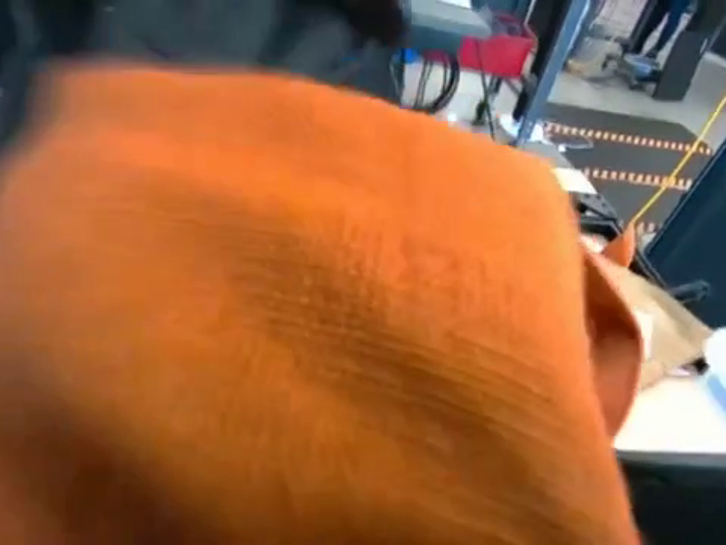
Of the spot at pixel (511, 71) and the spot at pixel (599, 37), is the latter farther from the camera?
A. Yes B. No
-> A
Of the spot at pixel (604, 24) and the spot at pixel (587, 224), is the latter farther from the camera?
A. Yes B. No
-> B
Of the spot at pixel (713, 202) and the spot at pixel (608, 255), is the latter farther from the camera?
A. Yes B. No
-> B
In three-dimensional space, how far apart are the spot at pixel (608, 255) and the spot at pixel (713, 202)?
A. 3.24 meters B. 2.13 meters C. 1.39 meters
-> C
Straight-line distance, the spot at pixel (587, 224) to the spot at pixel (604, 24)?
A. 2.25 meters B. 4.00 meters
-> B
Tell me the distance from the viewpoint to the spot at pixel (598, 232).
A. 0.66 meters B. 0.31 meters
-> A
How far is the spot at pixel (598, 232) located from the spot at pixel (511, 71)?
A. 2.09 meters B. 6.30 meters C. 1.20 meters D. 3.63 meters
-> A
